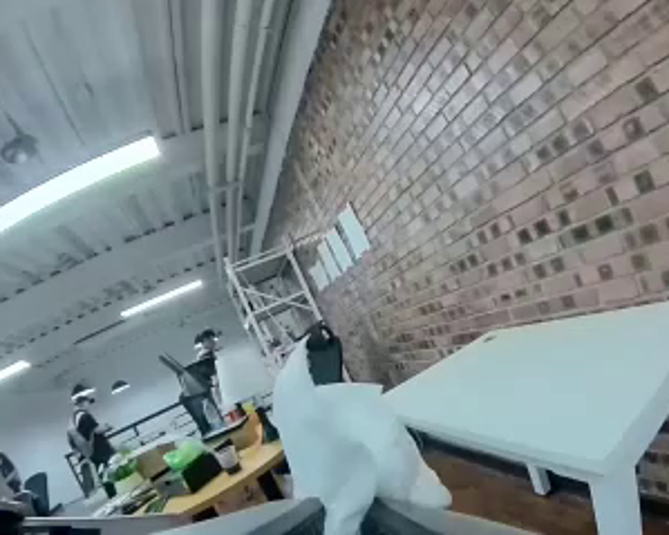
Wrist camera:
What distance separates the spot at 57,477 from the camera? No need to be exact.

About 339 cm

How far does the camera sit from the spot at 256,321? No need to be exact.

About 300 cm

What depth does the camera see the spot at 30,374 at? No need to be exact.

About 367 cm

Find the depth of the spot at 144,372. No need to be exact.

About 405 cm

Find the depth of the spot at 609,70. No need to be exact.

About 63 cm

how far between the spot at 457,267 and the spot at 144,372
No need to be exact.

About 433 cm

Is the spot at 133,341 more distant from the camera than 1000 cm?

Nope

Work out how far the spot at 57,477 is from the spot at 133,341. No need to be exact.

About 237 cm

